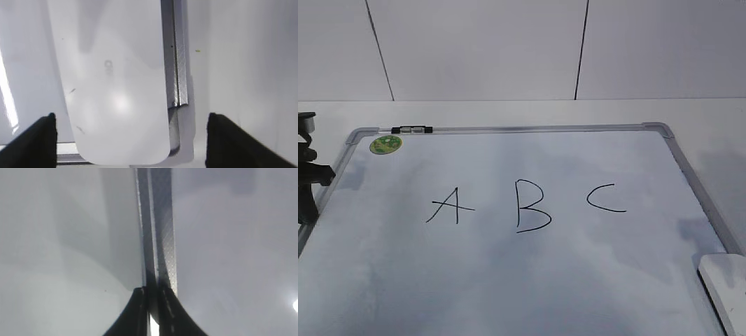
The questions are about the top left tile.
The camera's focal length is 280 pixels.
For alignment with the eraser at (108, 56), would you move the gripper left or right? left
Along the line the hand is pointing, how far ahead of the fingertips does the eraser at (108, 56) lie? 1.8 inches
